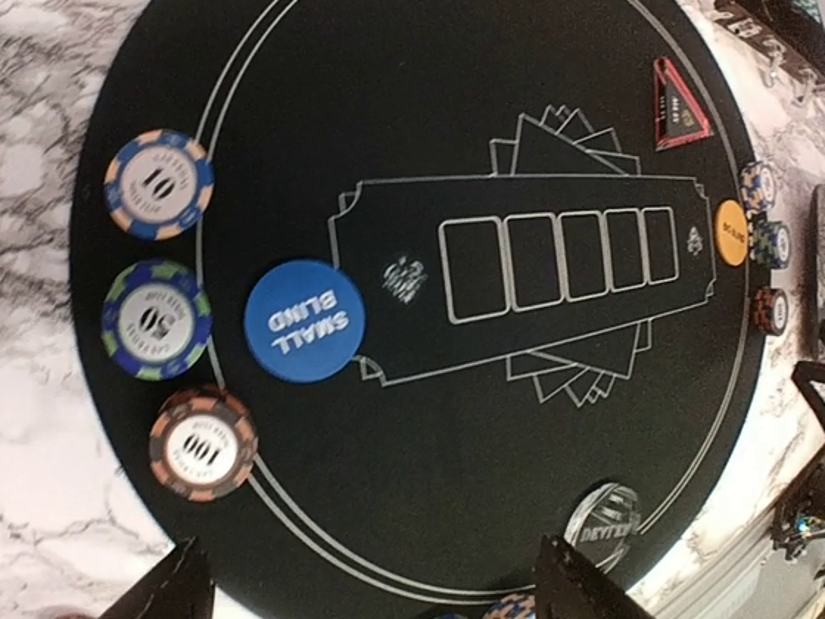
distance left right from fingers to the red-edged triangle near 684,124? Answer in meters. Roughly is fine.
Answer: Approximately 0.21m to the right.
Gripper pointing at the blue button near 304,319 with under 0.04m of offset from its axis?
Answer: Yep
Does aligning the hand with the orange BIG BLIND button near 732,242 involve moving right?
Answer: Yep
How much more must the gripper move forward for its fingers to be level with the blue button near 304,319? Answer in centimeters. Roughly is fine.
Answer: Around 11cm forward.
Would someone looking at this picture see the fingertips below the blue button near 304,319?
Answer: Yep.
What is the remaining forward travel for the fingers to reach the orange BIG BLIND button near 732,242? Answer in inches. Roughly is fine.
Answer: The orange BIG BLIND button near 732,242: 9in.
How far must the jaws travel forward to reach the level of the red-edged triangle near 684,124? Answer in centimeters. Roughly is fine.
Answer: 24cm in the pointing direction.
